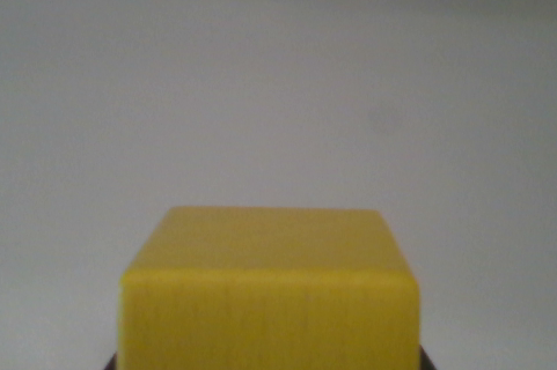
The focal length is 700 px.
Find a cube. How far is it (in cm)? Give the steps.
Position in the image: (247, 301)
Edges: (119, 301), (418, 301)
Span in the image = 418 - 119 = 299 px
Actual span ≈ 3.8 cm
Depth = focal length * actual span / span in the image = 700 * 3.8 / 299 = 8.9 cm
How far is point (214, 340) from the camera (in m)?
0.09
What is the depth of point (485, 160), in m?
0.30
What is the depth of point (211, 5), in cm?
29.4
